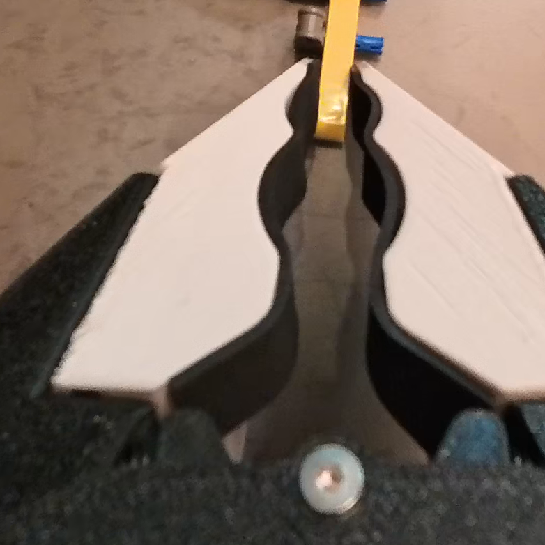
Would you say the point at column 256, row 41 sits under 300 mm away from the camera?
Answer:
yes
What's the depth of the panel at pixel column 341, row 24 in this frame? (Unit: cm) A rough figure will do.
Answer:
14 cm
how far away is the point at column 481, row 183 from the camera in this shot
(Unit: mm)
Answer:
89 mm
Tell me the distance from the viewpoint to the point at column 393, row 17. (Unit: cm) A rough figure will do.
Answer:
14 cm
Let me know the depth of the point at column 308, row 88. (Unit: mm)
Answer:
116 mm
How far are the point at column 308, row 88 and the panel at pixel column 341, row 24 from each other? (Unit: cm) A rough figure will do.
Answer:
3 cm
